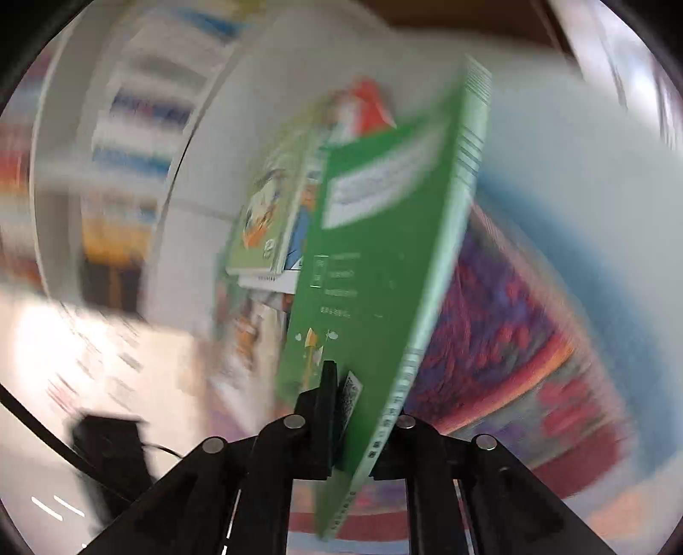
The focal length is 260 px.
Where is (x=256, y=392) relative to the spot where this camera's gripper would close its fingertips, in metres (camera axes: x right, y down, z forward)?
(-0.097, 0.068, 0.140)

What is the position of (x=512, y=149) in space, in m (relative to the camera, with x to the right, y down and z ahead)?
(0.107, -0.094, 0.120)

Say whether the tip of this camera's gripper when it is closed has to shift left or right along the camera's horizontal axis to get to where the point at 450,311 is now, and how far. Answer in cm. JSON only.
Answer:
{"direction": "right", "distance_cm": 5.8}

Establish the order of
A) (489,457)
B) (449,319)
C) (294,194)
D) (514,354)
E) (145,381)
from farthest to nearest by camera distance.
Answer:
1. (145,381)
2. (294,194)
3. (449,319)
4. (514,354)
5. (489,457)

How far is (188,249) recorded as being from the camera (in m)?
0.54

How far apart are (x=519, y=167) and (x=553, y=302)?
0.271ft

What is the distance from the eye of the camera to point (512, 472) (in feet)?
0.17

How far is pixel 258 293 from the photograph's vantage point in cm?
28.7

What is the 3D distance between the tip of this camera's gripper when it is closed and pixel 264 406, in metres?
0.17

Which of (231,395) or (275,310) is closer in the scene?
(275,310)

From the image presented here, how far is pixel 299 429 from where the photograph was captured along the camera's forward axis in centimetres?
7.8

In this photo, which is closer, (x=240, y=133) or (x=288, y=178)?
(x=288, y=178)

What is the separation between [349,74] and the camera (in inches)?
11.88

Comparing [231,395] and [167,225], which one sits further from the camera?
[167,225]

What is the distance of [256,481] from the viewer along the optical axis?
5.4cm

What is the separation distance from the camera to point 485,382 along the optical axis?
11.4 cm

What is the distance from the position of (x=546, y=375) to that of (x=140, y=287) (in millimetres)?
870

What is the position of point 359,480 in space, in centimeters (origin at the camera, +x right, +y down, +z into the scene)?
(0.6, 6.4, 7.6)

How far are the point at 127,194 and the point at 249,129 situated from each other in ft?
1.04

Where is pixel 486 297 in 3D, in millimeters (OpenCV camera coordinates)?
(74, -1, 121)

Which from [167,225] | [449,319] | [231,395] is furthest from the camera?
[167,225]

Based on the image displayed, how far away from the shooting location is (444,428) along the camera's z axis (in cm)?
12.4

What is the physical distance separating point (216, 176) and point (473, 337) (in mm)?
503

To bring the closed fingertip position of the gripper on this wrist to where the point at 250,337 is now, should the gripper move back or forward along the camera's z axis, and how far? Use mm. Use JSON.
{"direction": "forward", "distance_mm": 161}

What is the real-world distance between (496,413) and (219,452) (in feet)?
0.42

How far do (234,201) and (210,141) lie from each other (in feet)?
0.47

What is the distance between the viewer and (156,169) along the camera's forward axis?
0.39 metres
